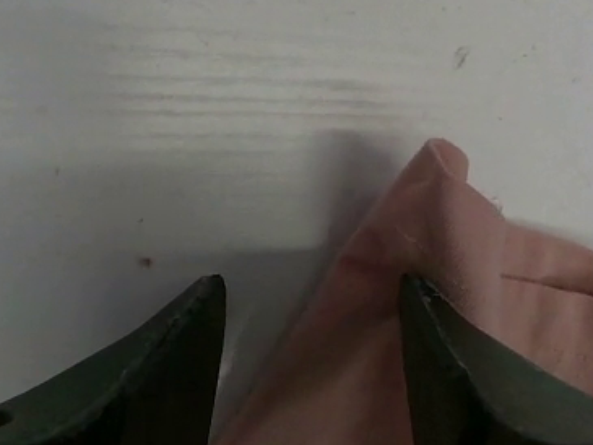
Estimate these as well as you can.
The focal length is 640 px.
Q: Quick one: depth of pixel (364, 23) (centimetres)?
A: 15.8 centimetres
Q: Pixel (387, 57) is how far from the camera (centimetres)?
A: 16.2 centimetres
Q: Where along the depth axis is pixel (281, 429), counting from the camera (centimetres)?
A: 16.0 centimetres
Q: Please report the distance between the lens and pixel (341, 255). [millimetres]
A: 162 millimetres
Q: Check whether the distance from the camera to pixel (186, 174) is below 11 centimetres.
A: no
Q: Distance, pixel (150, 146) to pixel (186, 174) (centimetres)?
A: 1.0 centimetres
